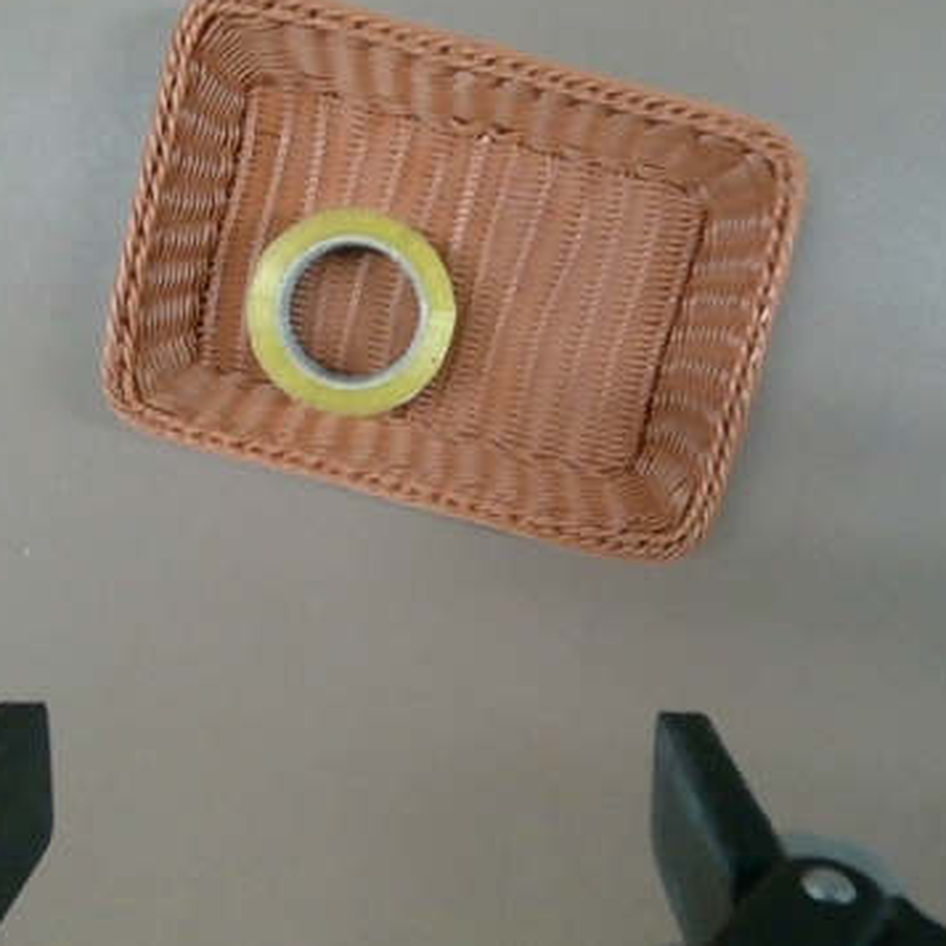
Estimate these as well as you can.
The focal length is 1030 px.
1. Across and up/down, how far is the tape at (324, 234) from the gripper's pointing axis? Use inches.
1.7in left; 4.2in up
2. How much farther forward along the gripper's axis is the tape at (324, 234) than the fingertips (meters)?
Roughly 0.417m
